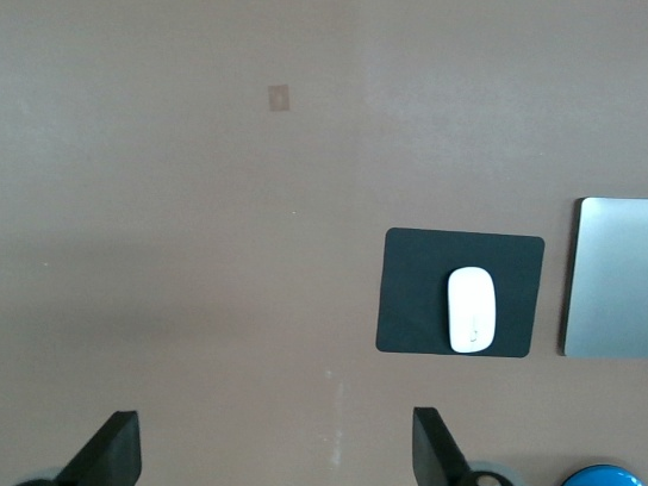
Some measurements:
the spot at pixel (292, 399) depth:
0.610 meters.
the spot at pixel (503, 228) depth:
0.595 meters.
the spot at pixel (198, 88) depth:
0.531 meters.
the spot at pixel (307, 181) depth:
0.562 meters.
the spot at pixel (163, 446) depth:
0.605 meters.
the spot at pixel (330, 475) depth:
0.635 meters.
